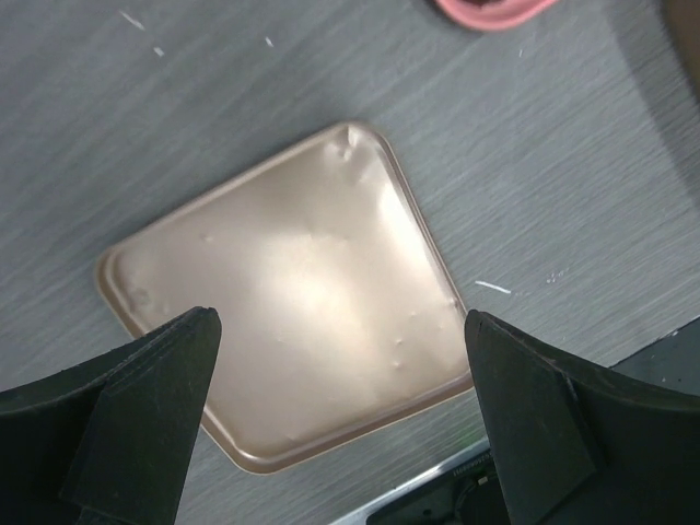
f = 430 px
Query: What depth would a depth sensor at the camera report for point (46, 220)?
Result: 24.2 cm
Query: How far is point (186, 93) from where the picture was taken?
Result: 22.1 cm
Query: What's the straight distance from point (618, 319) over to point (295, 398)?
Result: 21.8 cm
